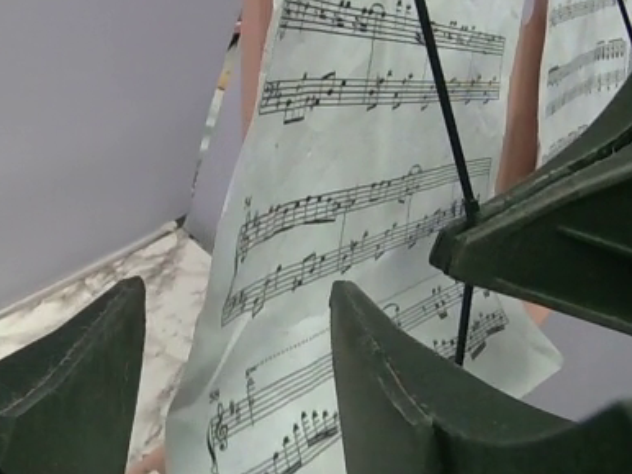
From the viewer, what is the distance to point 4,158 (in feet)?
2.090

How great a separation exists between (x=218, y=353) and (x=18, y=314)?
69.7 centimetres

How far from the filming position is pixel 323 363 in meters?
0.199

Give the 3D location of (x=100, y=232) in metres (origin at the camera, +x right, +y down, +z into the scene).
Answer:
(-0.294, -0.007, 0.856)

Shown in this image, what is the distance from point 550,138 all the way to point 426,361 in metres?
0.301

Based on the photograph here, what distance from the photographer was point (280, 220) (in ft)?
0.557

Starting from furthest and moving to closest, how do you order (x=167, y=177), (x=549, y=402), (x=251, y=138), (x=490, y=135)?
(x=167, y=177)
(x=549, y=402)
(x=490, y=135)
(x=251, y=138)

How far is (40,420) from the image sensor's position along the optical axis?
7.7cm

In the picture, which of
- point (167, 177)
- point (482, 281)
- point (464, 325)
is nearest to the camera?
point (482, 281)

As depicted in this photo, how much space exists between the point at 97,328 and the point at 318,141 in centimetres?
8.7

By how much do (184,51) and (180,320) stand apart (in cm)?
35.0

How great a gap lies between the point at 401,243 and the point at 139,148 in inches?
26.07

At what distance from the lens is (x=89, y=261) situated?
869mm

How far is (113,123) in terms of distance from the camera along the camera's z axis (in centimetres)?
75.3

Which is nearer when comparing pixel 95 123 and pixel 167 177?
pixel 95 123

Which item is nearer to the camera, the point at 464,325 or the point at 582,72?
the point at 464,325

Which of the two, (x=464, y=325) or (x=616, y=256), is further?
(x=464, y=325)

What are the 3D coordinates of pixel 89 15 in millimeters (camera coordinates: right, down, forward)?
(-229, -223, 624)

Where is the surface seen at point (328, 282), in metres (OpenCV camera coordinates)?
(0.003, 0.014, 0.196)

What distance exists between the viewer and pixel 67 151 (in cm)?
71.2

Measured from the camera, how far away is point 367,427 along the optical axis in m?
0.096

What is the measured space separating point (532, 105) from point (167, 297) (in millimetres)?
643

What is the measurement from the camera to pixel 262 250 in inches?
6.58
